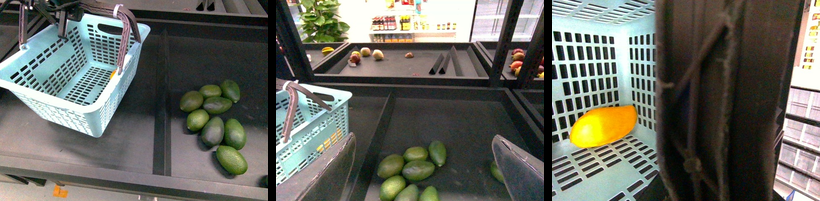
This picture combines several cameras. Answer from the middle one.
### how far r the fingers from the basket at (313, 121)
42.0 cm away.

